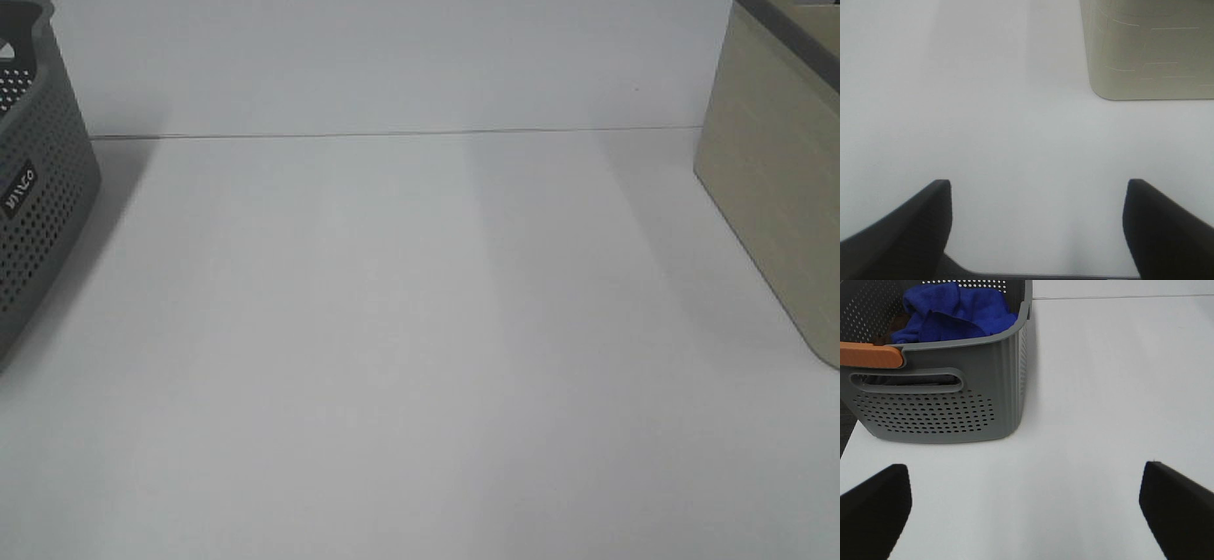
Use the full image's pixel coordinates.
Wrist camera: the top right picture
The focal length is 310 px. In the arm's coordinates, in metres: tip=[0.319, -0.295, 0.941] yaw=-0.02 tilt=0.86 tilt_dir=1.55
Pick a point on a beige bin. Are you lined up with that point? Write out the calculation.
Beige bin: pixel (1161, 43)
Going straight down, the gripper lands at: (1032, 256)
Offset right in the image: about 0.130 m
Offset up in the image: about 0.191 m
Image right, in the arm's axes = (cos(yaw), sin(yaw)) = (cos(-0.02), sin(-0.02)) = (1.000, -0.020)
Image up, in the arm's axes = (-sin(yaw), cos(yaw)) = (0.020, 1.000)
Move = offset right * image right + offset up * image up = 0.130 * (1.000, -0.020) + 0.191 * (0.020, 1.000) = (0.134, 0.188) m
New position = tip + move = (0.319, -0.295) + (0.134, 0.188) = (0.453, -0.107) m
Distance to move = sqrt(0.134^2 + 0.188^2) = 0.231 m
Lined up (within 0.02 m)? 0.231 >= 0.02, so no
